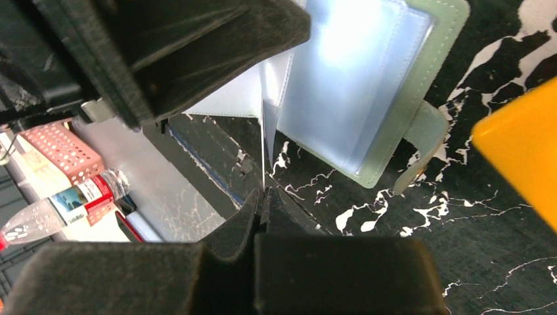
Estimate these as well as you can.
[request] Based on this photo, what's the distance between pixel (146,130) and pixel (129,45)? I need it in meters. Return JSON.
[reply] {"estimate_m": 0.318}
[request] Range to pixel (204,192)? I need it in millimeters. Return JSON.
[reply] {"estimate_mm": 342}
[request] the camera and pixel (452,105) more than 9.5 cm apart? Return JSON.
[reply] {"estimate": true}
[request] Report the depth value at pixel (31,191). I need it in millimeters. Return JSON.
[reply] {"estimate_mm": 2126}
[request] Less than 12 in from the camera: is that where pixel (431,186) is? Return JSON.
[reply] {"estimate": true}
